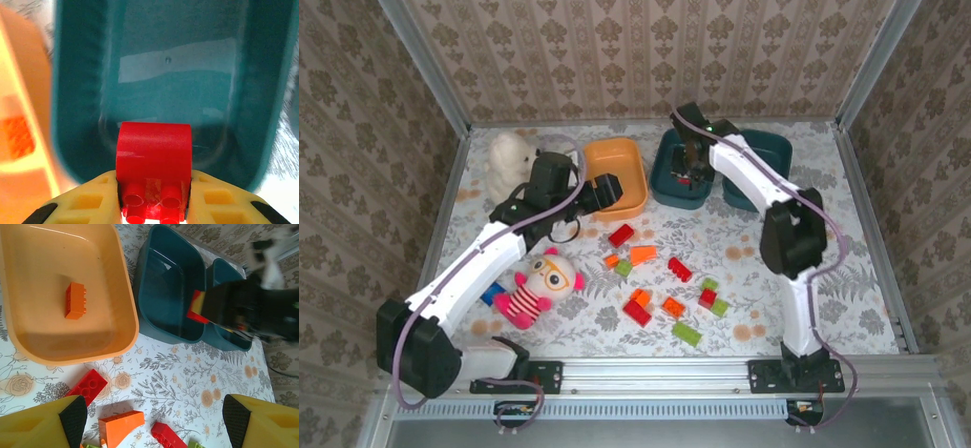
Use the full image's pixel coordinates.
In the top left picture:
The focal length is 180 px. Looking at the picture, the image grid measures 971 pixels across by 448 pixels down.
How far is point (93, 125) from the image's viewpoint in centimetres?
18.9

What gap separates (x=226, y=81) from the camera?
176 mm

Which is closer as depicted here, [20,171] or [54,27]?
[54,27]

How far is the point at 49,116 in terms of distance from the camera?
0.541 feet

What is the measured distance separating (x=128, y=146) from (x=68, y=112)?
0.100 m

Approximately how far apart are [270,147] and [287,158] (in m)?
0.082

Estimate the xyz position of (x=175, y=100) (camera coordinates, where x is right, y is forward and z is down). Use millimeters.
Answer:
(26, 188, -12)

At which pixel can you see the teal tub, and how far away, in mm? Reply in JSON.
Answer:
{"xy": [172, 60], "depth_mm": 184}

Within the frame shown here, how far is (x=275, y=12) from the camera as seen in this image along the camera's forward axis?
131 mm

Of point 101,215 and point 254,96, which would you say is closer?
point 101,215

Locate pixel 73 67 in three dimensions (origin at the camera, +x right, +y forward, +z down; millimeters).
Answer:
(-65, 151, -37)

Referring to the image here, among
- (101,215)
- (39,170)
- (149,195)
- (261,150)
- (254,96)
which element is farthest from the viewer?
(39,170)

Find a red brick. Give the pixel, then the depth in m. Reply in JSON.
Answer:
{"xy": [153, 153], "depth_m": 0.074}

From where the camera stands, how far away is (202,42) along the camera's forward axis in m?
0.177

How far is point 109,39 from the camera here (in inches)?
7.51

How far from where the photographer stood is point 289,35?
0.114 metres

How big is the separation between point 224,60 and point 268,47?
0.042m

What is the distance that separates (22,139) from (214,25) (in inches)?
9.33

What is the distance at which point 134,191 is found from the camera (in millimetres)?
72
